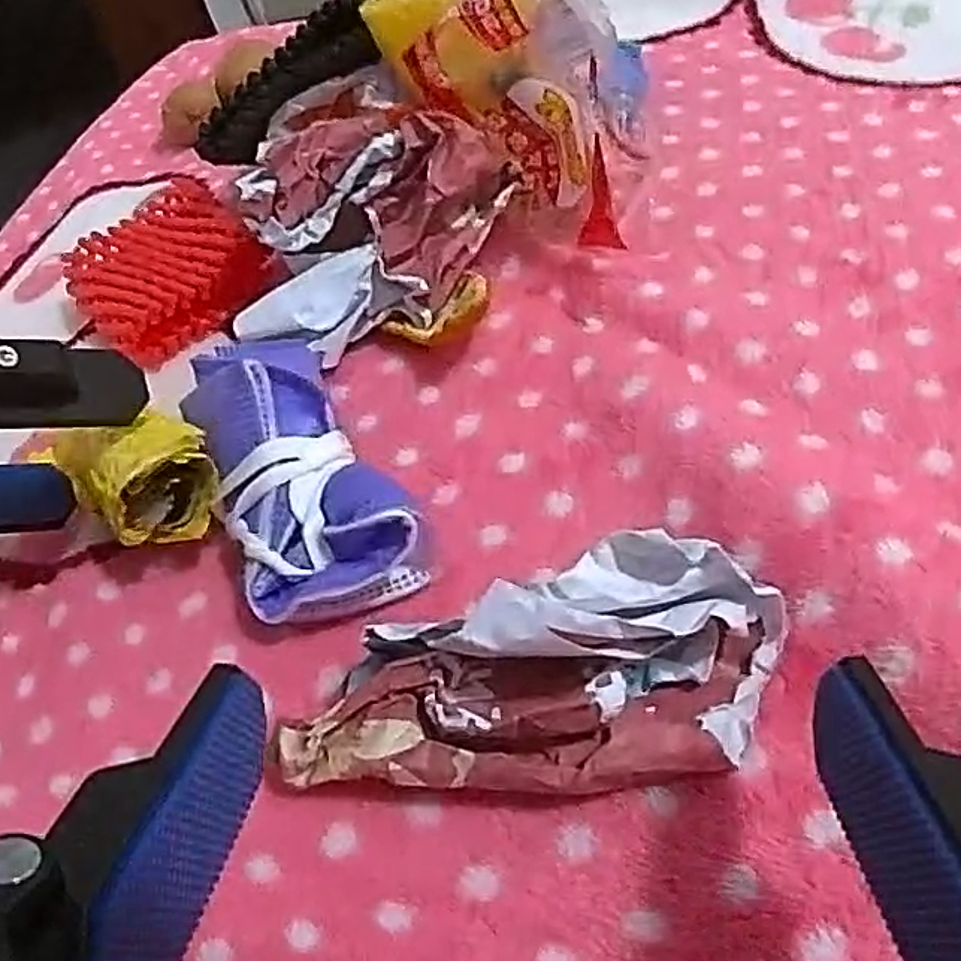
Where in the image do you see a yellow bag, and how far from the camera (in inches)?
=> <142, 479>, 7.6 inches
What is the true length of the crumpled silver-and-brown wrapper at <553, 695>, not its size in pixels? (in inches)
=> Best guess, 3.3 inches.
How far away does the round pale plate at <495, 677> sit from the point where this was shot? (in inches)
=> No round pale plate in view, so I can't say.
